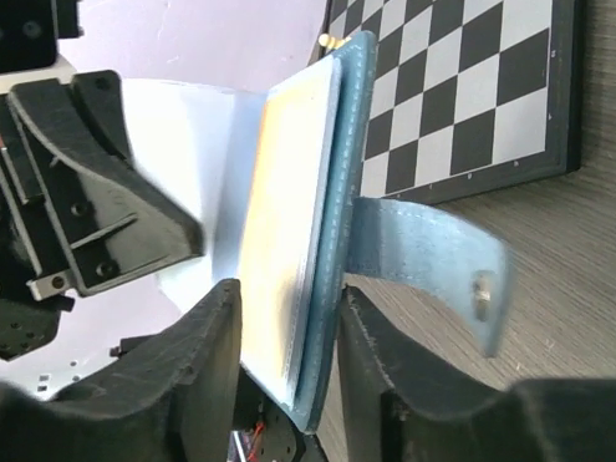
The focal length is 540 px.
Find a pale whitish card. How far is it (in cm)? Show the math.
Pixel: (286, 197)
Edges: (259, 383), (304, 70)
Size in the image = sqrt((304 - 259)^2 + (383 - 70)^2) = 316 px
Actual size ≈ 9.7 cm
Distance = focal length * actual size / size in the image = 540 * 9.7 / 316 = 16.6 cm
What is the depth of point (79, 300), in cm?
77.7
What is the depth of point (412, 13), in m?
0.418
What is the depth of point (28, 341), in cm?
36.0
